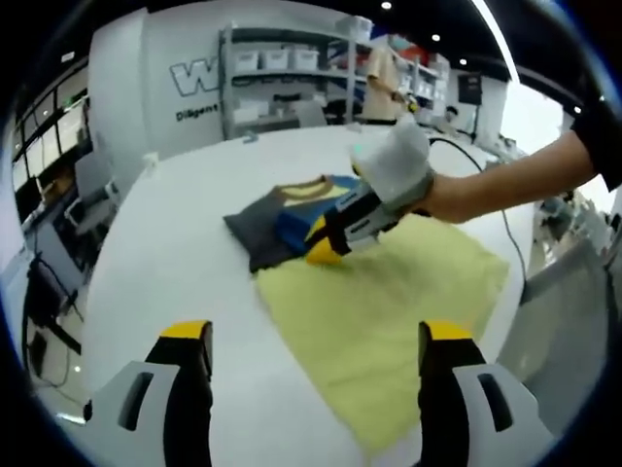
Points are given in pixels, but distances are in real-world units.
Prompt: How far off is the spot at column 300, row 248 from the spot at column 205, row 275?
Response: About 14.0 cm.

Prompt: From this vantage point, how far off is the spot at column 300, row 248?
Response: About 28.6 cm.

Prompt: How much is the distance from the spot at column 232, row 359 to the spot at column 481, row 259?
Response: About 39.9 cm.

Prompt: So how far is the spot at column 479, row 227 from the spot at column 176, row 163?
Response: About 101.7 cm.

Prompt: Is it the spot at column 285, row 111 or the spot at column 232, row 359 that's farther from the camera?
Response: The spot at column 285, row 111.

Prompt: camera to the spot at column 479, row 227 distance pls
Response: About 35.8 cm.

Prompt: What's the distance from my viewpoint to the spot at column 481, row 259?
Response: About 27.8 cm.

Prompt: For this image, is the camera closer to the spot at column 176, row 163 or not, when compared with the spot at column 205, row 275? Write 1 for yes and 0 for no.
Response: 0

